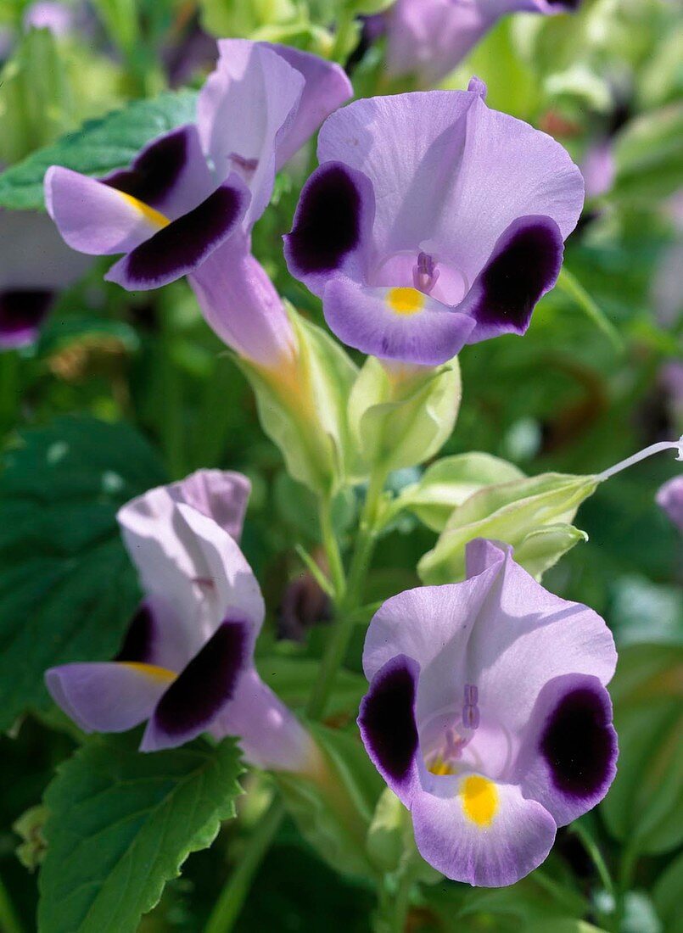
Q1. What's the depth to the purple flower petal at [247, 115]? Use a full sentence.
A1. The distance between the lens and the purple flower petal at [247, 115] is 178 mm.

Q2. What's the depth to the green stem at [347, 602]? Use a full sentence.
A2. The distance between the lens and the green stem at [347, 602] is 187 mm.

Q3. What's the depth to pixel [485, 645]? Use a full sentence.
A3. The distance between the lens and pixel [485, 645] is 166 mm.

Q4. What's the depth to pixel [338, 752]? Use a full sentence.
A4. The distance between the lens and pixel [338, 752] is 189 mm.

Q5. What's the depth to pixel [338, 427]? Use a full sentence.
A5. The distance between the lens and pixel [338, 427] is 188 mm.

